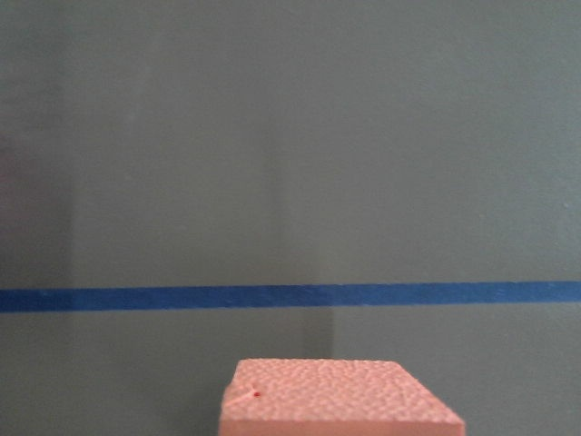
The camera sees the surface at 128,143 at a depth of 19.2 centimetres.
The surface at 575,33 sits 21.0 centimetres from the camera.
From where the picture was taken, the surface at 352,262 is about 19.5 centimetres away.
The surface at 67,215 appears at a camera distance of 18.8 centimetres.
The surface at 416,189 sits 19.9 centimetres from the camera.
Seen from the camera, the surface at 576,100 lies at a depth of 20.8 centimetres.
